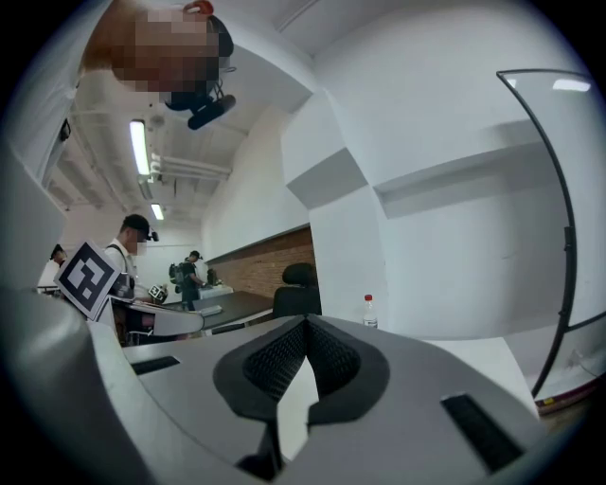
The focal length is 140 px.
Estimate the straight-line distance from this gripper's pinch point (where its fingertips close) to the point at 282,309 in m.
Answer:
1.045

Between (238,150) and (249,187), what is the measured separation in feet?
3.129

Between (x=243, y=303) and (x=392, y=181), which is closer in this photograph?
(x=392, y=181)

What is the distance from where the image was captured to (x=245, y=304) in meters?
1.354

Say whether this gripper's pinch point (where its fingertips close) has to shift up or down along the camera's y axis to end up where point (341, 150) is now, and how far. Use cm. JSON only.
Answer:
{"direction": "up", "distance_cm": 42.5}

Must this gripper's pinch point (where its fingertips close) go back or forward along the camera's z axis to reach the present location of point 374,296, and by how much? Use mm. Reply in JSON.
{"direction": "forward", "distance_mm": 454}

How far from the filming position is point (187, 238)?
3519 mm

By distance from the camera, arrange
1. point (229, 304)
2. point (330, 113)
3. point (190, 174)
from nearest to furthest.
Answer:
point (330, 113) < point (229, 304) < point (190, 174)

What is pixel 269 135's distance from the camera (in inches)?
49.68

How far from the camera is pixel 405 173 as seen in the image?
47.9 centimetres

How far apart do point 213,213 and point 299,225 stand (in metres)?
2.721

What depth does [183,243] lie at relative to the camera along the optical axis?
11.200 feet

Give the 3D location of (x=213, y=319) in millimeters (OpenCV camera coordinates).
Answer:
(-730, 617, 958)

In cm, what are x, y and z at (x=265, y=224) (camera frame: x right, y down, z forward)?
(-35.7, -17.6, 129.0)

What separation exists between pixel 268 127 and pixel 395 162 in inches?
56.25

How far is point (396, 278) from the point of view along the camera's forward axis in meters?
0.609

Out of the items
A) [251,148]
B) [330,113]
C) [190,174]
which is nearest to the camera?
[330,113]

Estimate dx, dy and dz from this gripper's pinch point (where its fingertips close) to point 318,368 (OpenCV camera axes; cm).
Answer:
(1.7, 3.5, -2.5)

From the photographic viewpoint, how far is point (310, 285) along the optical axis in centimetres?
102.7

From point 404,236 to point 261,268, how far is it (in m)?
1.430

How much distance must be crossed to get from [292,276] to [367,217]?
728 millimetres

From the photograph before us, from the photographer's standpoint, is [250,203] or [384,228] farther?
[250,203]

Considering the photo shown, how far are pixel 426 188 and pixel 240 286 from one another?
2388 millimetres

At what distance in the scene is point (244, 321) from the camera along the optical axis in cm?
102.8

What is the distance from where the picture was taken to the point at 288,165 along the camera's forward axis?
728 millimetres

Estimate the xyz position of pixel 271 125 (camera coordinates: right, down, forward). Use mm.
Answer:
(-347, -1241, 1240)

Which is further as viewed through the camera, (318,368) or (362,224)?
(362,224)
